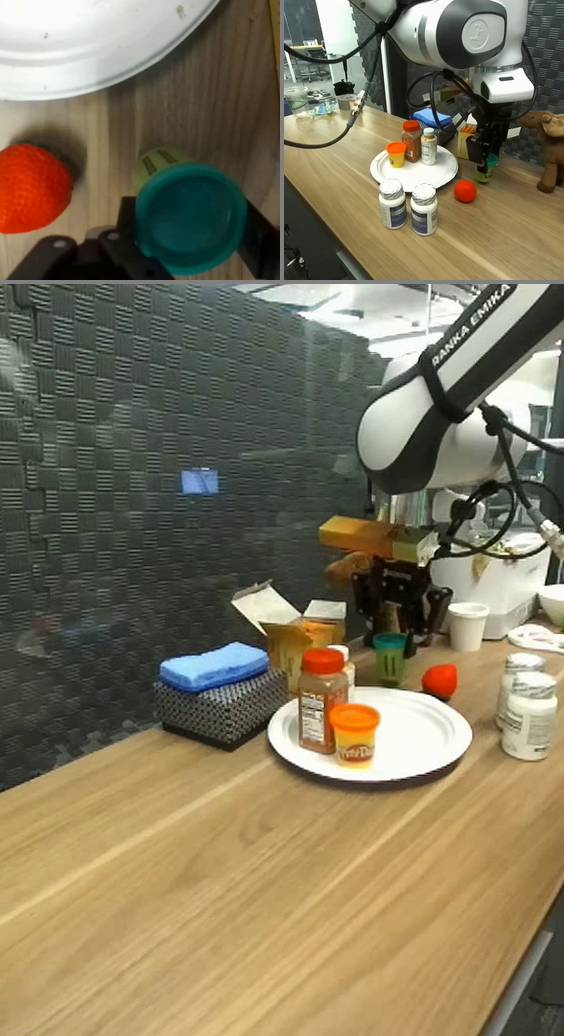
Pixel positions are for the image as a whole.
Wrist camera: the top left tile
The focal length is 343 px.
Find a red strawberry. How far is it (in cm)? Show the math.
Pixel: (26, 189)
Endpoints: (14, 144), (41, 228)
Apparent span = √((41 - 14)² + (228 - 144)²) = 88 px
Physical span ≈ 4.4 cm
Depth = focal length × physical span / apparent span = 343 × 4.4 / 88 = 17.2 cm
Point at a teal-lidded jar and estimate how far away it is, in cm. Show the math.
Pixel: (195, 208)
Endpoints: (135, 219), (246, 219)
Apparent span = 246 - 135 = 111 px
Physical span ≈ 4.8 cm
Depth = focal length × physical span / apparent span = 343 × 4.8 / 111 = 14.8 cm
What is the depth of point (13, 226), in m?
0.164
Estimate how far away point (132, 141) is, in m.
0.199
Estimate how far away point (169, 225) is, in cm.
15.2
